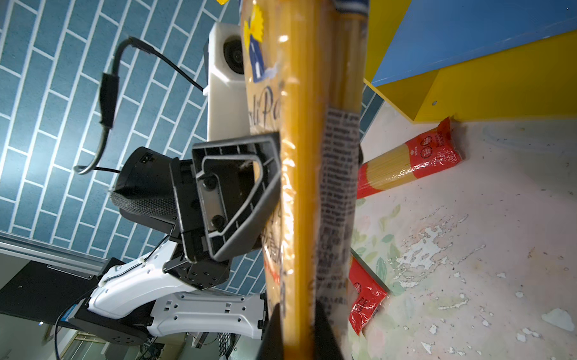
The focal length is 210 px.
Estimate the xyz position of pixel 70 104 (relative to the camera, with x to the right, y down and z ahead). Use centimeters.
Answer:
(-49.1, -15.9, 51.3)

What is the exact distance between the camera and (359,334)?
1.221 ft

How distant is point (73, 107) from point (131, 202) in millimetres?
522

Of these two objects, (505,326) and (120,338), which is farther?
(120,338)

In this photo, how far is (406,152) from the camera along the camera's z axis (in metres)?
0.425

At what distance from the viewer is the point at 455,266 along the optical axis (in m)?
0.295

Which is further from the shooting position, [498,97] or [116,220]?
[116,220]

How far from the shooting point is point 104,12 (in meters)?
0.483

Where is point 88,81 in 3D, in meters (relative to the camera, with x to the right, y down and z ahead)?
(-0.445, -0.204, 0.509)

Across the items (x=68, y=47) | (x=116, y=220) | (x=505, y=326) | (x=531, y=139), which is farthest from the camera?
(x=116, y=220)

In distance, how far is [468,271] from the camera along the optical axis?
10.97 inches

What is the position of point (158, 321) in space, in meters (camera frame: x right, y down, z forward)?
(-0.212, 0.218, 0.351)

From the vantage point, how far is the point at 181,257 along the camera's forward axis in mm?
233

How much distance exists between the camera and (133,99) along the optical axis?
1.757 ft

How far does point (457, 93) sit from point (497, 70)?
60mm

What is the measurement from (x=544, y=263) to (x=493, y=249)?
4.7 cm

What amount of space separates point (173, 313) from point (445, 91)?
63.2 centimetres

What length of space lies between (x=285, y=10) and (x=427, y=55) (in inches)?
13.87

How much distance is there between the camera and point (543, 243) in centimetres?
23.0

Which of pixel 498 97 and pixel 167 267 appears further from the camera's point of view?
pixel 498 97

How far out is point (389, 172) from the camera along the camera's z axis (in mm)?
447

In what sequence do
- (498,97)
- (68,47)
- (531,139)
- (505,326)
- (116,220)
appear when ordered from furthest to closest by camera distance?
1. (116,220)
2. (68,47)
3. (498,97)
4. (531,139)
5. (505,326)

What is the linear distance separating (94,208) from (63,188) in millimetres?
77
